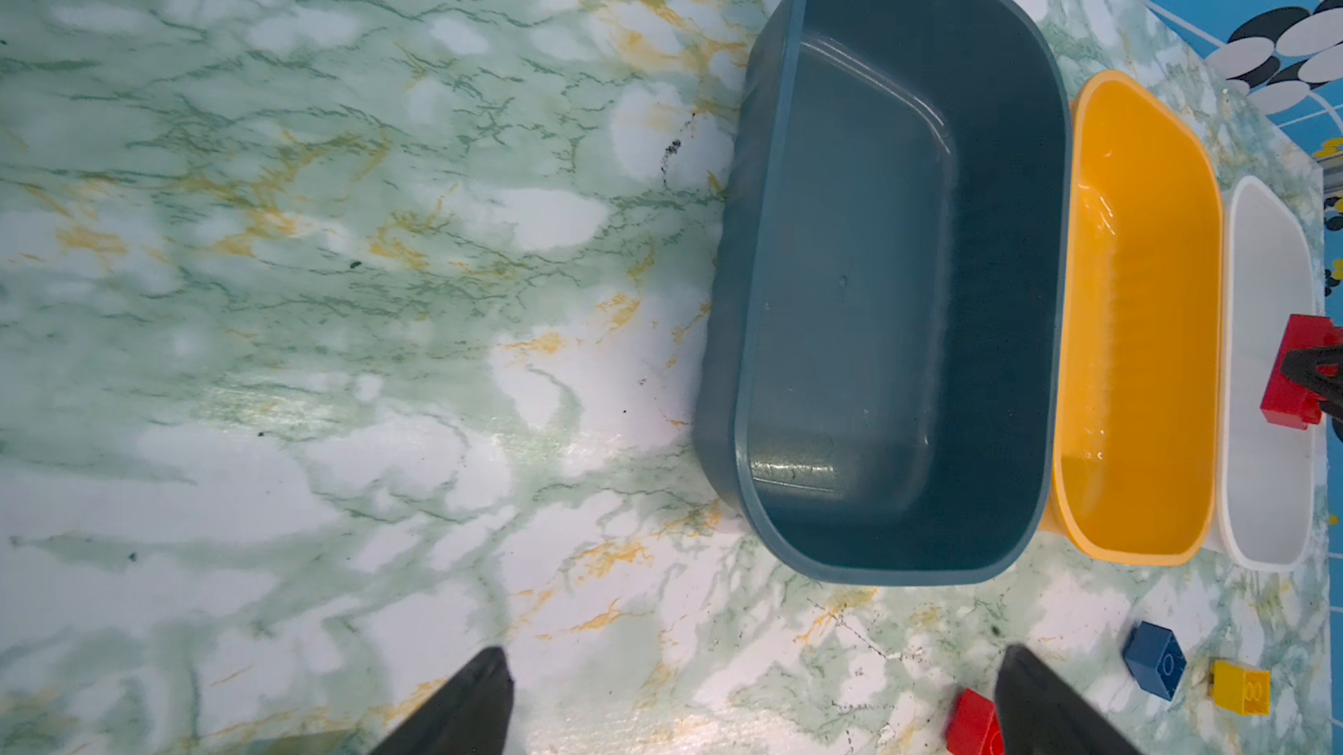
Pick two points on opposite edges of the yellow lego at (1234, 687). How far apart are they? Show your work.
Actual size ≈ 4.9 cm
Endpoints: (1212, 686), (1270, 690)
Size in pixels = √((1270 - 1212)² + (690 - 686)²) = 58 px
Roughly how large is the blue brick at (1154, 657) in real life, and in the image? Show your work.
Actual size ≈ 4.2 cm
Endpoints: (1141, 687), (1168, 629)
Size in pixels = √((1168 - 1141)² + (687 - 629)²) = 64 px
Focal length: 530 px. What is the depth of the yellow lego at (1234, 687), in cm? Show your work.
Depth = focal length × actual size / size in pixels = 530 × 4.9 / 58 = 44.8 cm
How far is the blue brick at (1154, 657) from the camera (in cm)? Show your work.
Depth = focal length × actual size / size in pixels = 530 × 4.2 / 64 = 34.8 cm
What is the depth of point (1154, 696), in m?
0.400
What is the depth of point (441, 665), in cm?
18.4
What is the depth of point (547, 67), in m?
0.209
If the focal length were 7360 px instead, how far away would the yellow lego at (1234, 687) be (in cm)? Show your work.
Depth = focal length × actual size / size in pixels = 7360 × 4.9 / 58 = 621.8 cm
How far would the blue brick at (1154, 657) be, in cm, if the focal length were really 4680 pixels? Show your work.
Depth = focal length × actual size / size in pixels = 4680 × 4.2 / 64 = 307.1 cm
